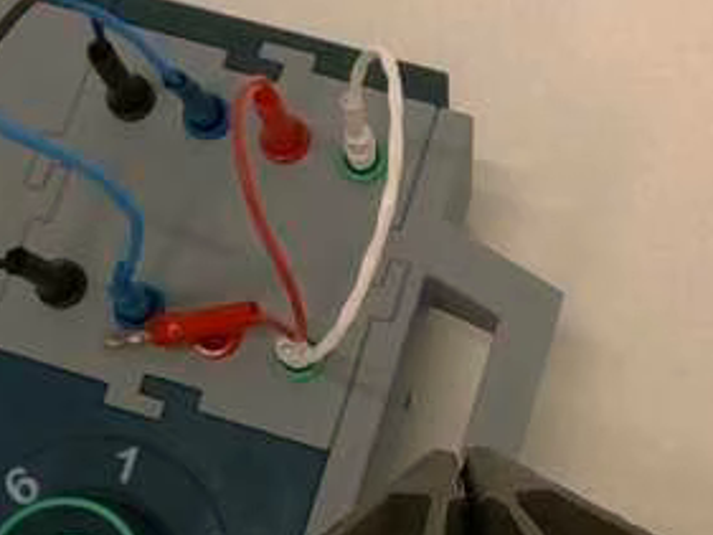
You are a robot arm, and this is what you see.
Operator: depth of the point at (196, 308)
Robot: The depth is 29.3 cm.
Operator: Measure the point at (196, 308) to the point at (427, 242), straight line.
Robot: Best guess: 6.5 cm.
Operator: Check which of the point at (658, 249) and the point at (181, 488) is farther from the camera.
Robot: The more distant is the point at (658, 249).
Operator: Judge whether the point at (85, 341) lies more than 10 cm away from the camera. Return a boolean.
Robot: true
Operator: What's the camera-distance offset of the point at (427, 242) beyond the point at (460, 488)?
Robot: The point at (427, 242) is 16.6 cm farther back.
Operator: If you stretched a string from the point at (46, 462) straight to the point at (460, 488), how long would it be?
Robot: Straight line: 18.9 cm.
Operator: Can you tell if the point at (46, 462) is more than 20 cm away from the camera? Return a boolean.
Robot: true
